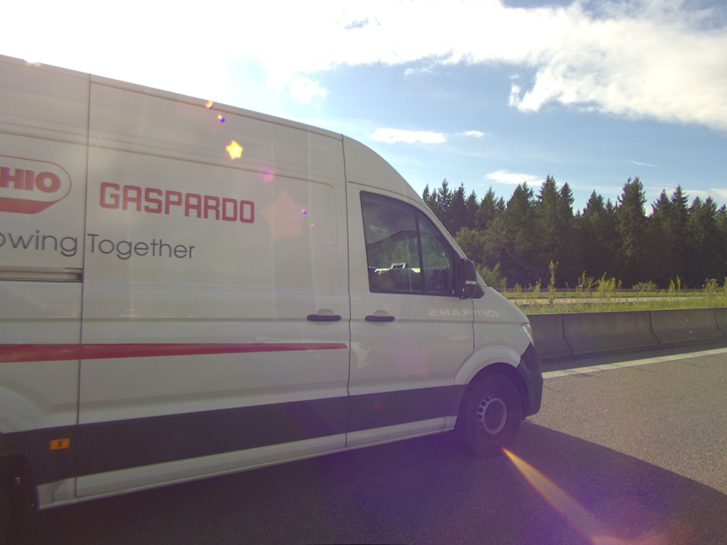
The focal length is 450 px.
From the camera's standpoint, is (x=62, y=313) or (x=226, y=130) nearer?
(x=62, y=313)

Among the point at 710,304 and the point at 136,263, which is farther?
the point at 710,304

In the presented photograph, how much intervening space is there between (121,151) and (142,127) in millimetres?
179

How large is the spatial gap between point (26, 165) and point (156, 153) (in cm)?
62

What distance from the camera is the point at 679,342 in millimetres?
11326

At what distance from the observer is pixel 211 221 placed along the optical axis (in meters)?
2.67

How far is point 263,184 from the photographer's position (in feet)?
9.33

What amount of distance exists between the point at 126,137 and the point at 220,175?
528 millimetres

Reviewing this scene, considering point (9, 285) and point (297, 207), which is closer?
point (9, 285)

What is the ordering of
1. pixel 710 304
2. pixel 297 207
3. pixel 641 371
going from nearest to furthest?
pixel 297 207 → pixel 641 371 → pixel 710 304

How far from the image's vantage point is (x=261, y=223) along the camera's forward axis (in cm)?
278

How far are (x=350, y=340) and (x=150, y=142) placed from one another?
1697 millimetres

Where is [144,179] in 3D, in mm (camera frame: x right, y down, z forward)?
(-1238, -504, 2514)

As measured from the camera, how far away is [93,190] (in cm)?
237

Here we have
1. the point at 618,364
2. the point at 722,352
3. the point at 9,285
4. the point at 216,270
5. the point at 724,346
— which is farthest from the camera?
the point at 724,346

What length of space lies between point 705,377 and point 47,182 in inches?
345

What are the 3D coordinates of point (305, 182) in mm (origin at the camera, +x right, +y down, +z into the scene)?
(-397, -587, 3041)

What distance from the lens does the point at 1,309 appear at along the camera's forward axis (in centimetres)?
209

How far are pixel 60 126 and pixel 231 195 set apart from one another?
0.91 m

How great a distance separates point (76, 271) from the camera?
7.55ft

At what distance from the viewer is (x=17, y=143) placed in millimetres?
2209

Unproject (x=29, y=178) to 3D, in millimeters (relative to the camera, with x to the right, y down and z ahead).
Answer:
(-1656, -447, 2207)

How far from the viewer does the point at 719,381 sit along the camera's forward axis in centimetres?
684
